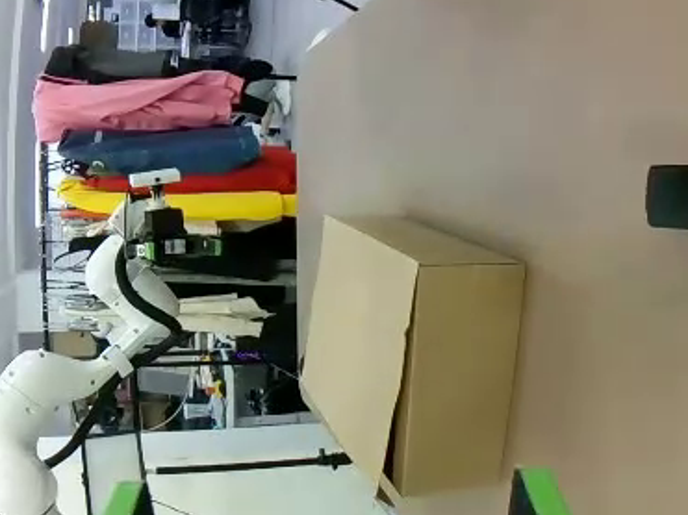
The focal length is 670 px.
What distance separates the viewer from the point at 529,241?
462mm

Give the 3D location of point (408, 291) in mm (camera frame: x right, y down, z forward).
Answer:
(44, 23, 456)

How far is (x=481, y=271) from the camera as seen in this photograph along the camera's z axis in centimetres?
46.2

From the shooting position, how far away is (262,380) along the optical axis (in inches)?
136.39

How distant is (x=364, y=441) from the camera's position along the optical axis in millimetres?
523

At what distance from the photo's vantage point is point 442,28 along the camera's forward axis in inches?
23.16

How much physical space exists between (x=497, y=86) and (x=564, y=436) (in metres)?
0.26

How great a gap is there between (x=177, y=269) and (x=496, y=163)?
1.73 meters

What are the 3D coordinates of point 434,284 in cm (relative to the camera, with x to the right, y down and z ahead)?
(6.2, 1.8, 45.2)

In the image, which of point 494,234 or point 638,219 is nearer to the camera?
point 638,219

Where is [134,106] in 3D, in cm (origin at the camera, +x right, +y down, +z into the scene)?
(-68.2, -50.1, 208.6)

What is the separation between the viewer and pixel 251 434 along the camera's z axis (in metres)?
2.27

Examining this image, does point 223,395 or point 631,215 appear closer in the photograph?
point 631,215

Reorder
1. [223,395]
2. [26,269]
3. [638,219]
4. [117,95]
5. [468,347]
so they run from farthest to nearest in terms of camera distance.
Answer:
[26,269], [223,395], [117,95], [468,347], [638,219]

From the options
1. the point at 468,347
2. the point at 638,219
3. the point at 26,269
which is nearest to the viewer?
the point at 638,219

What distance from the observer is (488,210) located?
52.1 cm

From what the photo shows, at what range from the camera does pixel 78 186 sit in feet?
6.55

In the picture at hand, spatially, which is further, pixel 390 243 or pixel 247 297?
pixel 247 297

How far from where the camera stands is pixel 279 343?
2537 millimetres

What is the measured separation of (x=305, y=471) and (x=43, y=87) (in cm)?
154.3

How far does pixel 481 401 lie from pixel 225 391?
9.714ft

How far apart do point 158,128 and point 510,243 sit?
6.085ft

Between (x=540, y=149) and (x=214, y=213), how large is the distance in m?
1.66
